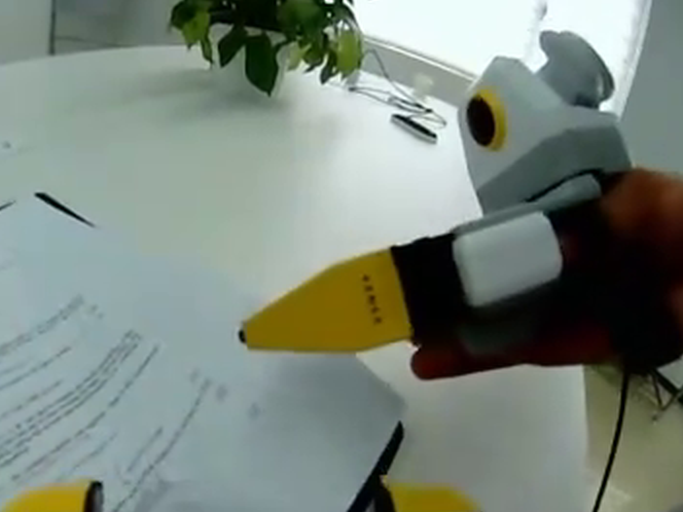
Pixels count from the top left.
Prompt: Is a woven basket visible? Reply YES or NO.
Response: NO

Prompt: Range to the page at (39,376)? No need to be exact. Write numbers in words.
Response: One hundred forty millimetres

Prompt: What's the depth of the surface at (304,146) in this frame? No need to be exact. Write numbers in words.
Response: Five hundred twenty-six millimetres

